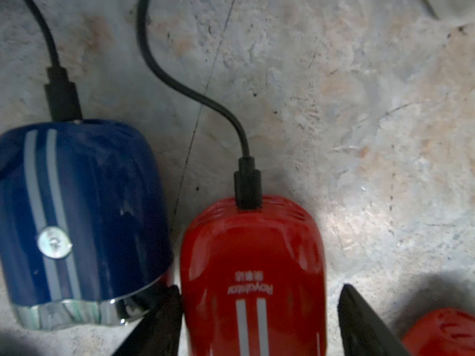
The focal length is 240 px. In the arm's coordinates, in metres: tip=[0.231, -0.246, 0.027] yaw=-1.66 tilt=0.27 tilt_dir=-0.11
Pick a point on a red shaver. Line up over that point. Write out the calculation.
Red shaver: at (251, 272)
Spot straight below the gripper: (261, 292)
Offset right in the image ≈ -0.004 m
Offset up in the image ≈ 0.018 m
Image right, in the arm's axes = (cos(yaw), sin(yaw)) = (cos(-1.66), sin(-1.66)) = (-0.089, -0.996)
Image up, in the arm's axes = (-sin(yaw), cos(yaw)) = (0.996, -0.089)
Move = offset right × image right + offset up × image up = -0.004 × (-0.089, -0.996) + 0.018 × (0.996, -0.089) = (0.018, 0.002) m
Target = tip + move = (0.231, -0.246) + (0.018, 0.002) = (0.249, -0.244) m
Distance to move = √(0.018² + 0.002²) = 0.018 m
Lined up to begin with (within 0.02 m)? 0.018 < 0.02, so yes
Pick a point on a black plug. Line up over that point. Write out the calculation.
Black plug: at (248, 182)
Spot straight below the gripper: (261, 292)
Offset right in the image ≈ -0.005 m
Offset up in the image ≈ 0.042 m
Image right, in the arm's axes = (cos(yaw), sin(yaw)) = (cos(-1.66), sin(-1.66)) = (-0.089, -0.996)
Image up, in the arm's axes = (-sin(yaw), cos(yaw)) = (0.996, -0.089)
Move = offset right × image right + offset up × image up = -0.005 × (-0.089, -0.996) + 0.042 × (0.996, -0.089) = (0.042, 0.001) m
Target = tip + move = (0.231, -0.246) + (0.042, 0.001) = (0.273, -0.245) m
Distance to move = √(0.042² + 0.001²) = 0.042 m
Lined up to begin with (within 0.02 m)? 0.042 ≥ 0.02, so no
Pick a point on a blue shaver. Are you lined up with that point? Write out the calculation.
Blue shaver: at (69, 220)
Spot straight below the gripper: (261, 292)
Offset right in the image ≈ -0.060 m
Offset up in the image ≈ 0.034 m
Image right, in the arm's axes = (cos(yaw), sin(yaw)) = (cos(-1.66), sin(-1.66)) = (-0.089, -0.996)
Image up, in the arm's axes = (-sin(yaw), cos(yaw)) = (0.996, -0.089)
Move = offset right × image right + offset up × image up = -0.060 × (-0.089, -0.996) + 0.034 × (0.996, -0.089) = (0.039, 0.057) m
Target = tip + move = (0.231, -0.246) + (0.039, 0.057) = (0.270, -0.189) m
Distance to move = √(0.039² + 0.057²) = 0.069 m
Lined up (within 0.02 m)? 0.069 ≥ 0.02, so no
